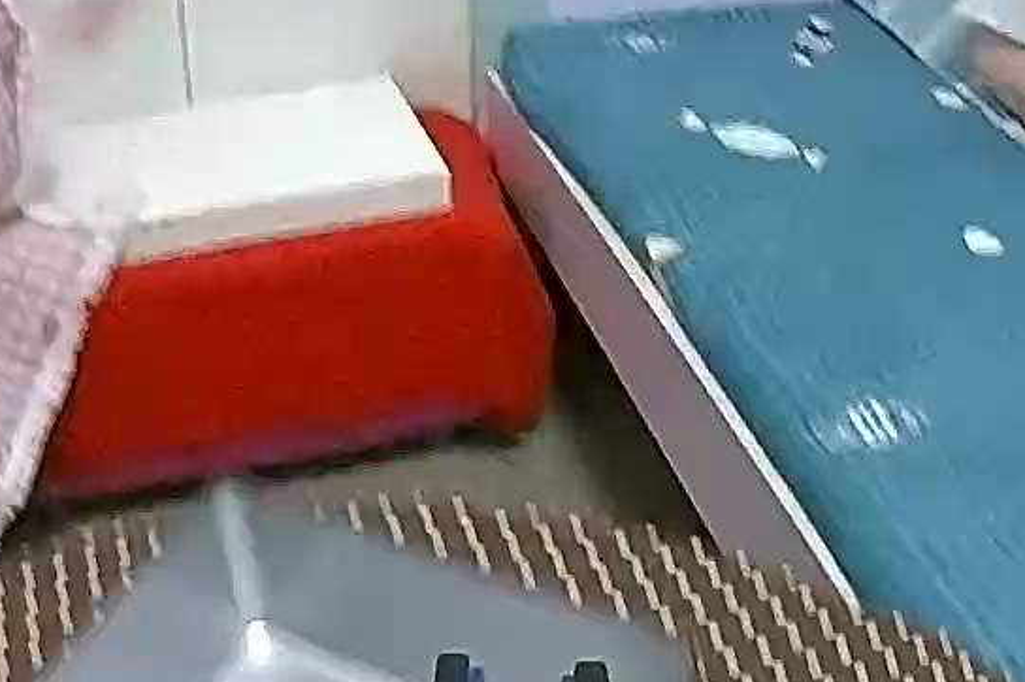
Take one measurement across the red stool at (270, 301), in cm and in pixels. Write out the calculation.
True size ~ 50.3 cm
Opposite edges: (90, 330), (533, 261)
Apparent size = sqrt((533 - 90)**2 + (330 - 261)**2) = 448 px
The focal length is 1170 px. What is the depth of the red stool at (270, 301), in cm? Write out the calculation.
Depth = focal length * true size / apparent size = 1170 * 50.3 / 448 = 131.4 cm
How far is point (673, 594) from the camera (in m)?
0.380
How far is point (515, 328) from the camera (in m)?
1.376
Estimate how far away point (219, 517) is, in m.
0.321
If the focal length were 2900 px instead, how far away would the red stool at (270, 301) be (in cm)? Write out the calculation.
Depth = focal length * true size / apparent size = 2900 * 50.3 / 448 = 325.6 cm
